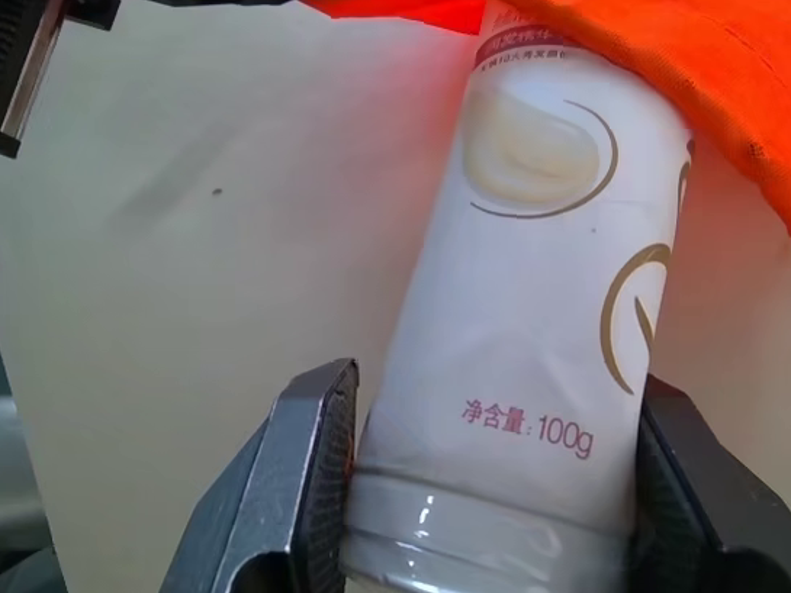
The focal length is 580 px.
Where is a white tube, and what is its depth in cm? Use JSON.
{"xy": [540, 382], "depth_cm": 7.4}
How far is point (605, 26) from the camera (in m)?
0.09
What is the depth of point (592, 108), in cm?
9.0
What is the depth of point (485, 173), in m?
0.09
